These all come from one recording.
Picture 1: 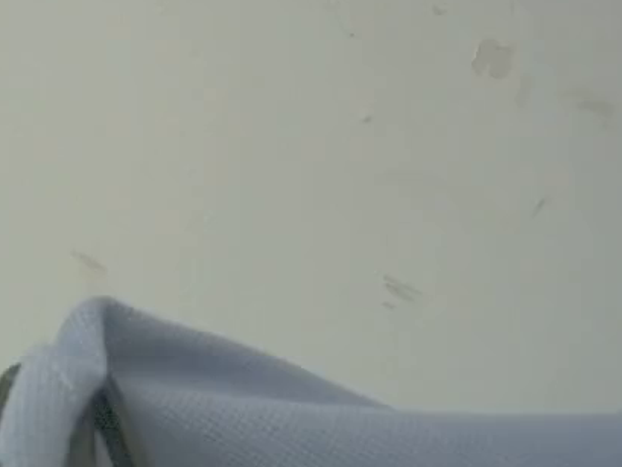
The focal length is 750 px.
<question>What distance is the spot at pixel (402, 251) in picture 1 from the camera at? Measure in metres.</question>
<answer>0.317 m</answer>
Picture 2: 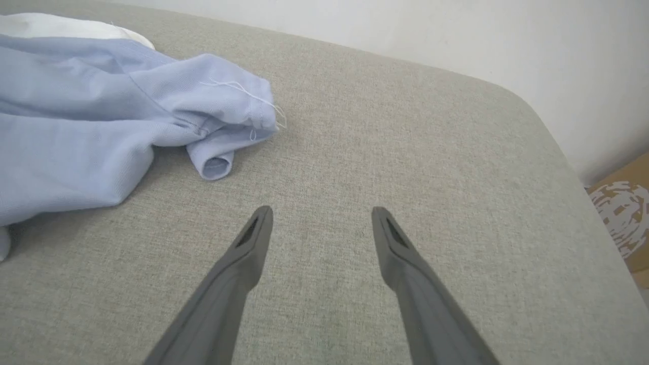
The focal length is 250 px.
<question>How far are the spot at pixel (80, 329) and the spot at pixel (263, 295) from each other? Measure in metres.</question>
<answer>0.103 m</answer>
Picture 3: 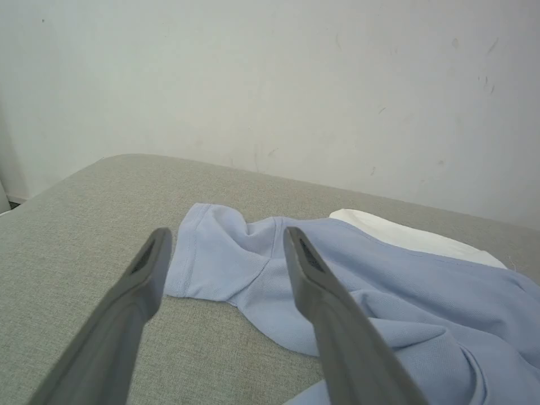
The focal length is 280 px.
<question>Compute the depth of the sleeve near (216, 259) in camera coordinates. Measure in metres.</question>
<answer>0.260 m</answer>
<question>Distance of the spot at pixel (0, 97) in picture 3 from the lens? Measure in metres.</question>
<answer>0.670 m</answer>
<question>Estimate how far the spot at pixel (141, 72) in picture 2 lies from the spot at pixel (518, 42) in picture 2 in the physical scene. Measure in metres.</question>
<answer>0.595 m</answer>
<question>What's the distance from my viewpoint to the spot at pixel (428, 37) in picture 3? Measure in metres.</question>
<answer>0.522 m</answer>
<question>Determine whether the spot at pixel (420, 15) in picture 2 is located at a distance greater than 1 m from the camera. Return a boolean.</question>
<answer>false</answer>
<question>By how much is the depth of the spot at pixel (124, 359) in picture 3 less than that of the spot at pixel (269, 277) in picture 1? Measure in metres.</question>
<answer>0.240 m</answer>
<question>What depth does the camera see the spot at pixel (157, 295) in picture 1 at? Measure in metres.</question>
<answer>0.282 m</answer>
